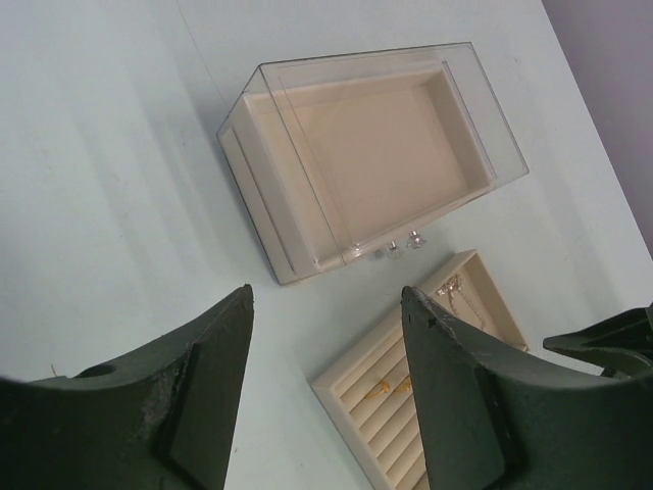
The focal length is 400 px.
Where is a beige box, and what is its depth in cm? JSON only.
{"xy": [352, 148], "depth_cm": 34.2}
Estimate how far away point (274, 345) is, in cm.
31.6
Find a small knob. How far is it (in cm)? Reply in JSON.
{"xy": [415, 240], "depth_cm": 34.6}
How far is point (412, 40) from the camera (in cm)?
49.0
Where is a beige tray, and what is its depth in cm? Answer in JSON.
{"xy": [363, 392], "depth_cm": 33.3}
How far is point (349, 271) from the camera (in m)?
0.37
